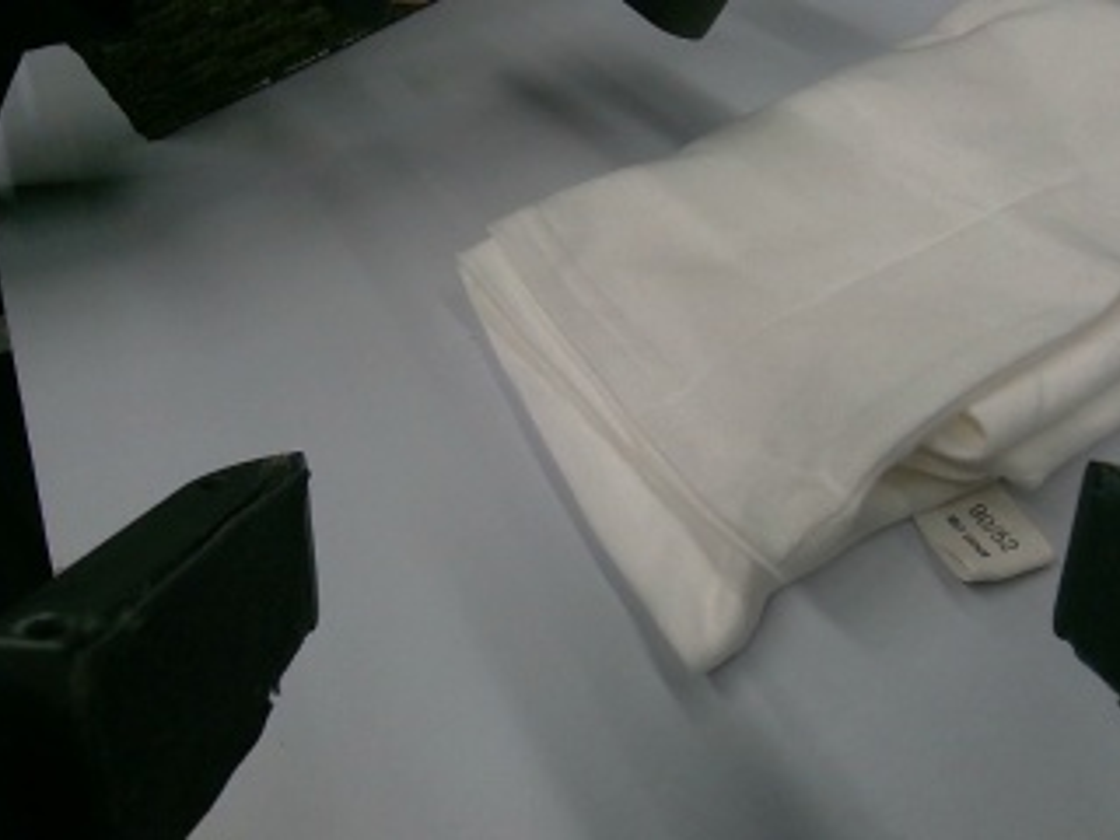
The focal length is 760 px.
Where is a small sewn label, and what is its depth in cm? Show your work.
Location: (985, 533)
Edges: (938, 555), (1030, 522)
Span in pixels = √((1030 - 938)² + (555 - 522)²) = 98 px
True span ≈ 2.1 cm
Distance from the camera = focal length × true span / span in pixels = 760 × 2.1 / 98 = 16.3 cm
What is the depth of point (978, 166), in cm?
19.8
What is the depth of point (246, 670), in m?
0.077
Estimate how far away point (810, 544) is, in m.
0.142
